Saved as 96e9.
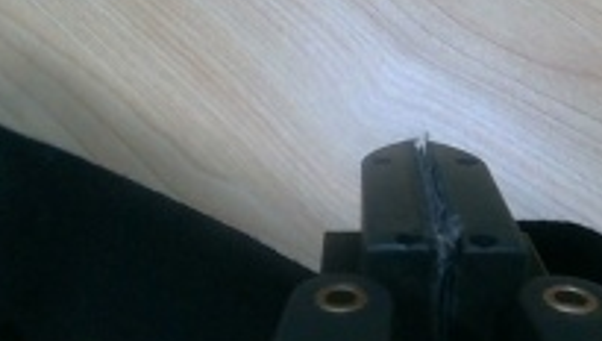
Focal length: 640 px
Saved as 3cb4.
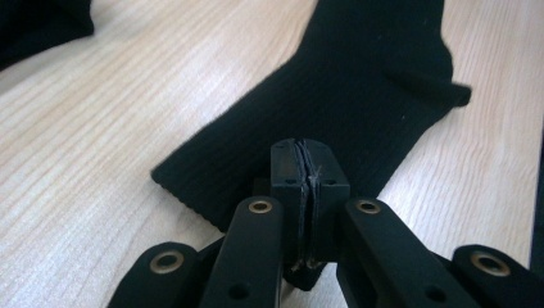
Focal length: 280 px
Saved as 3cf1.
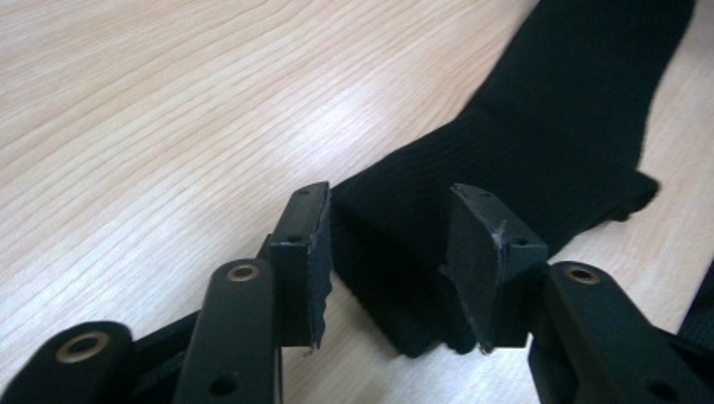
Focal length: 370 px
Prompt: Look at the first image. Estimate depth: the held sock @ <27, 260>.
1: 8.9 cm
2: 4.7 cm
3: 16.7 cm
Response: 3

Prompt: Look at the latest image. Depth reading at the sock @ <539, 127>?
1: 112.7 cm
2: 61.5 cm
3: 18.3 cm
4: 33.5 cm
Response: 3

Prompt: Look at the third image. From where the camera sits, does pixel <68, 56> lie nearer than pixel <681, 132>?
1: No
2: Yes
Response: 2

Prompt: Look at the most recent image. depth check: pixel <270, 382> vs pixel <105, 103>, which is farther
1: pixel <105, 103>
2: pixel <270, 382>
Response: 1

